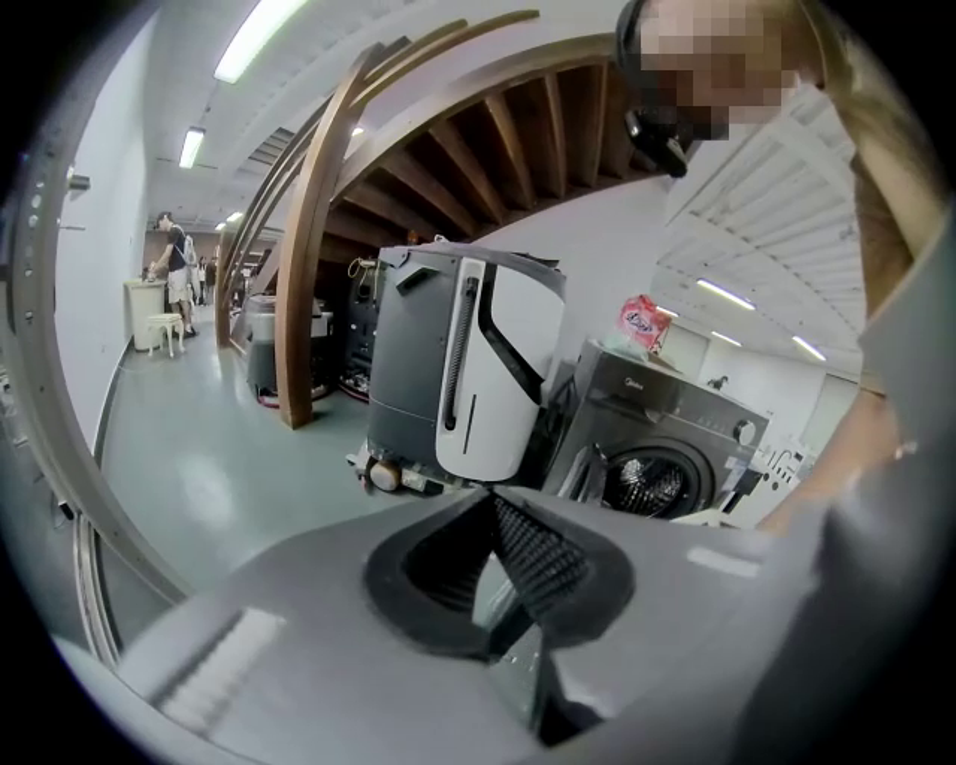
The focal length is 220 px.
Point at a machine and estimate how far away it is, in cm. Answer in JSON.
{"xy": [469, 320], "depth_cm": 68.9}
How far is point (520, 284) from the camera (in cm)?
65.5
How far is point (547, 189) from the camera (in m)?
1.410
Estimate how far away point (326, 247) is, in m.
1.221
